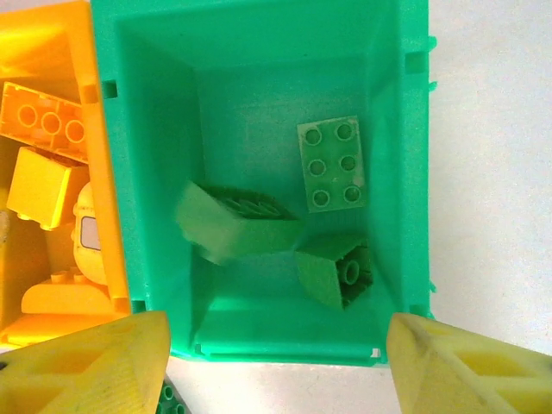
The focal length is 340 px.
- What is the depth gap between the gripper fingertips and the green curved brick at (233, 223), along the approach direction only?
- 48 millimeters.
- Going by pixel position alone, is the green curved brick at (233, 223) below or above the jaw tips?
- Above.
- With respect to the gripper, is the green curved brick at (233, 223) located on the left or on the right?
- Left.
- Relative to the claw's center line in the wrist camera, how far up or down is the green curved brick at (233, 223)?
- Up: 6 millimeters.
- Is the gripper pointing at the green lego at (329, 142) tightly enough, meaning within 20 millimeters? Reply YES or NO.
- NO.
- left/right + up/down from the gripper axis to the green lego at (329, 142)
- Right: 26 millimeters / up: 23 millimeters.
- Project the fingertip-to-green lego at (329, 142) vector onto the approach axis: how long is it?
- 104 millimeters.
